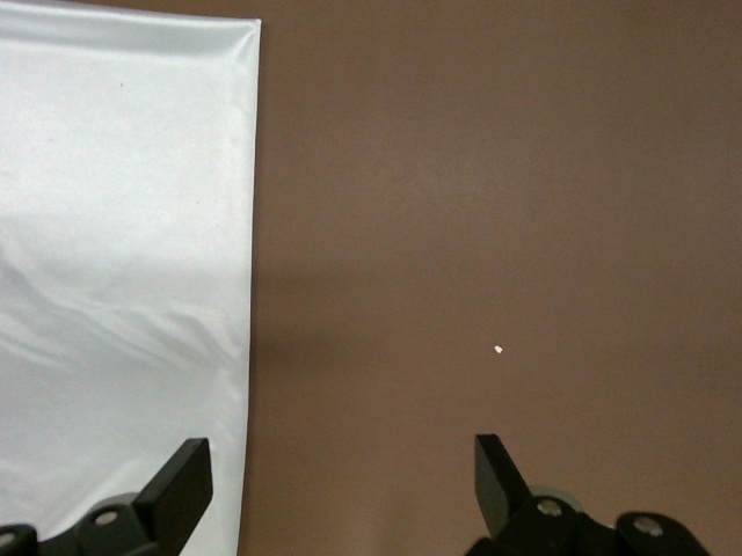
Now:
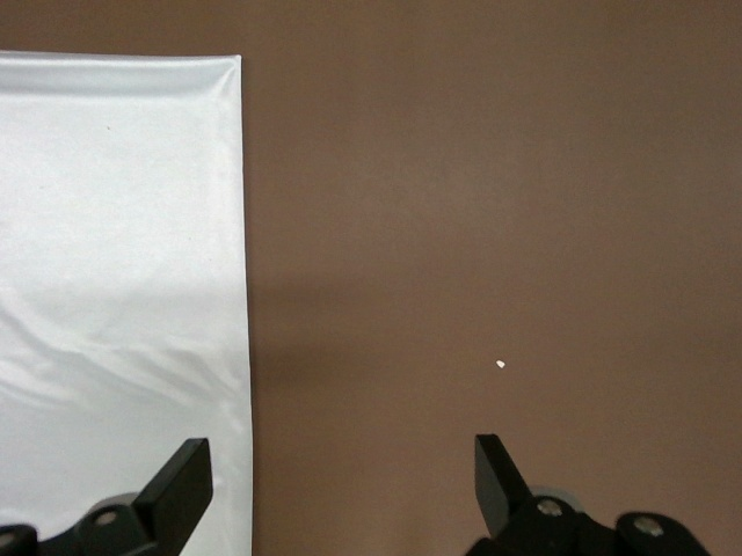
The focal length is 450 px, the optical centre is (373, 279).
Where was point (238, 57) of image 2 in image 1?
[258, 21]
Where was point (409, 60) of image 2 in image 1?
[431, 38]
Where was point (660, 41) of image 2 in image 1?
[683, 37]
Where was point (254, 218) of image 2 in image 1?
[264, 187]
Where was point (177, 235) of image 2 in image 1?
[186, 199]
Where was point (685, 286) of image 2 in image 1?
[686, 285]
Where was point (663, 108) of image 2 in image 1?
[680, 105]
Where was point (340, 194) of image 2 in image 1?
[352, 168]
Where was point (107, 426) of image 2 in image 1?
[103, 386]
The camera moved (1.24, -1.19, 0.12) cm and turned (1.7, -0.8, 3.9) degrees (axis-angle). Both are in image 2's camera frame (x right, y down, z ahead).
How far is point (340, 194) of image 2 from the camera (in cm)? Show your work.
Match in image 1: (352, 168)
Lens distortion: small
Corrected for the turn = (352, 168) rotated by (-1.7, 0.8, -3.9) degrees = (351, 184)
Disparity in x = 351 - 340 = 11 px
Pixels from centre = 351 - 373 = -22 px
Depth = (focal length * move right - pixels from centre * move ahead) / disparity = (450 * 1.24 - (-22) * 0.12) / 11 = (558 - (-2.64)) / 11 = 560.64 / 11 = 51.0 cm
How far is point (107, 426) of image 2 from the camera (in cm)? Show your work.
Match in image 1: (103, 386)
Lens distortion: small
Corrected for the turn = (103, 386) rotated by (-1.7, 0.8, -3.9) degrees = (118, 417)
Disparity in x = 118 - 107 = 11 px
Pixels from centre = 118 - 373 = -255 px
Depth = (focal length * move right - pixels from centre * move ahead) / disparity = (450 * 1.24 - (-255) * 0.12) / 11 = (558 - (-30.6)) / 11 = 588.6 / 11 = 53.5 cm
